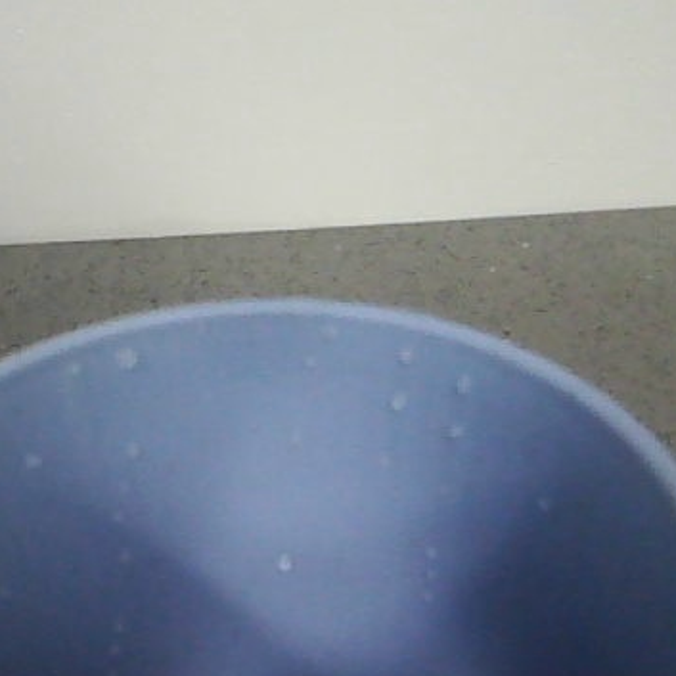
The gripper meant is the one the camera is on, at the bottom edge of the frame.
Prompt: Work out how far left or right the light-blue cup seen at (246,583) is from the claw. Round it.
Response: 1 centimetre left

